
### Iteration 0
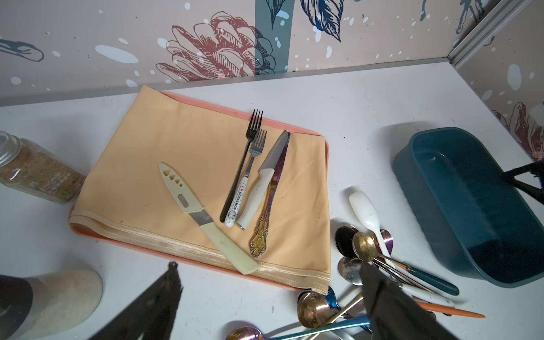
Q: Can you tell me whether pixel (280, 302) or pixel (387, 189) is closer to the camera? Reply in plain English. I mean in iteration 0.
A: Pixel (280, 302), I think.
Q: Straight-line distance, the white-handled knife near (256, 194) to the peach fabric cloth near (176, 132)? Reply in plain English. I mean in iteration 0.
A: Around 19.1cm.

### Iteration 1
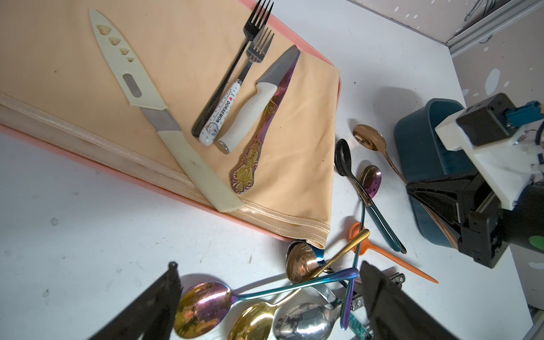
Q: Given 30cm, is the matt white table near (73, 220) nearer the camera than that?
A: yep
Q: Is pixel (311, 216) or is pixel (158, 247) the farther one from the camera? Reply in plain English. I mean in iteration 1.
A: Pixel (311, 216) is further.
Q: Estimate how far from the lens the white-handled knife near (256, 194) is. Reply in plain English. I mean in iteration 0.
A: Estimated at 31.9cm.

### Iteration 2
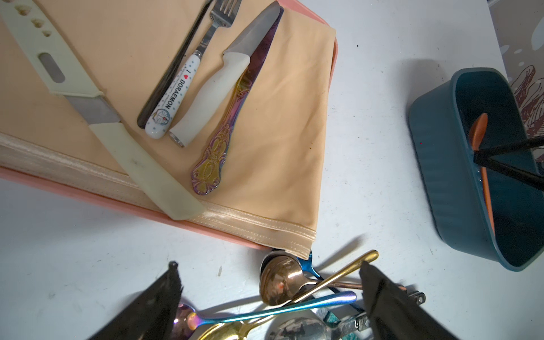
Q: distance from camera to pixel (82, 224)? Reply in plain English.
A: That's 14.7cm.
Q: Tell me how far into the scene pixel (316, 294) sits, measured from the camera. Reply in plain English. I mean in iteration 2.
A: Somewhere near 20.4cm.

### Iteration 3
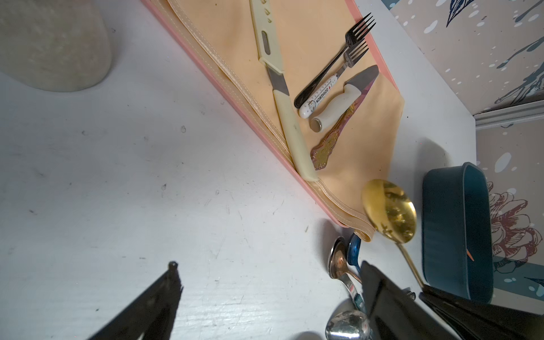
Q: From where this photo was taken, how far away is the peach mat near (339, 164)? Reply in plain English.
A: Somewhere near 25.9cm.
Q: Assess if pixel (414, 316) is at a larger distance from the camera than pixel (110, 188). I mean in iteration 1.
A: nope
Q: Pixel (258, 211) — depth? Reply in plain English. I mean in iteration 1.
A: That's 21.6cm.
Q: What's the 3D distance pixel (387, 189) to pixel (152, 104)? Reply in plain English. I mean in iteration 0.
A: It's about 48.2cm.
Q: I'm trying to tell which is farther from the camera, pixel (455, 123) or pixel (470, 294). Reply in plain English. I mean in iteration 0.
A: Looks like pixel (455, 123).
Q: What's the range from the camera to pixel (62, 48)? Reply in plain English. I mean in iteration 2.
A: Roughly 14.9cm.
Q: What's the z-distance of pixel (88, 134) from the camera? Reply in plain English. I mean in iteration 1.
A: Estimated at 16.6cm.
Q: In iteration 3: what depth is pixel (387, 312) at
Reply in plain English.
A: The camera is 7.2cm from pixel (387, 312).
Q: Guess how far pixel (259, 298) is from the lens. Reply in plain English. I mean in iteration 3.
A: Maybe 19.1cm.
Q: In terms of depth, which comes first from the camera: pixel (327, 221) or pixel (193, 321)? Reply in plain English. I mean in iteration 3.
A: I'd say pixel (193, 321).
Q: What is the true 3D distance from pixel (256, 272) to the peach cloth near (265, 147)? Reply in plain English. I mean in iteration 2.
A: Straight line: 11.8cm.
